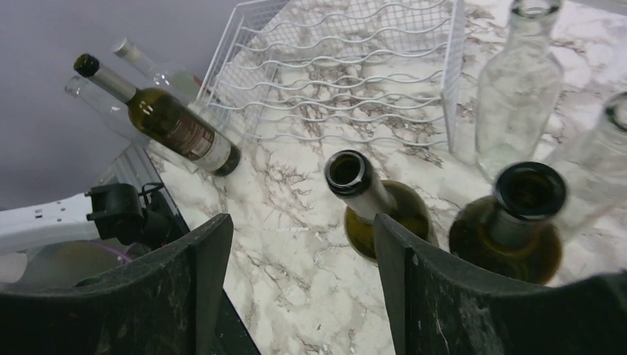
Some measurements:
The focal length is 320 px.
**Which edge of the image, left or right, is the gripper closer to than the labelled dark bottle at <503, 233> is? Format: JSON**
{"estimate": "left"}

**If a vertical crop line were drawn between the wine bottle at <162, 118> and the labelled dark bottle at <503, 233>, which side, right or left, should you keep to retain the wine bottle at <162, 118>? Format: JSON**
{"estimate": "left"}

**Scanning the photo from top to bottom, do you reach the wine bottle at <162, 118> after the labelled dark bottle at <503, 233>? Format: JSON**
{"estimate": "no"}

